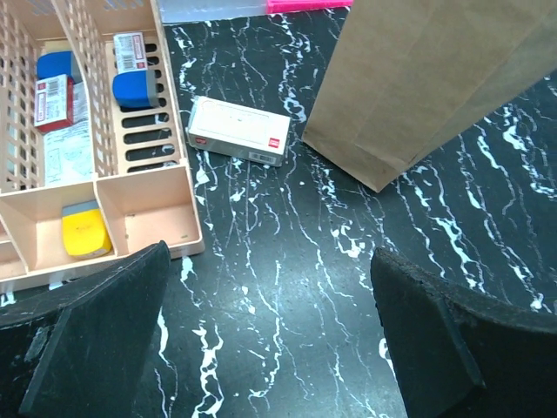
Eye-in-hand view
more remote of the spot at pixel (58, 236) and the spot at pixel (58, 323) = the spot at pixel (58, 236)
the spot at pixel (216, 121) distance to camera = 39.9 cm
the spot at pixel (185, 39) depth = 48.6 cm
the spot at pixel (468, 347) range from camera = 7.5 cm
farther from lens, the spot at pixel (425, 150) or the spot at pixel (472, 229) = the spot at pixel (472, 229)
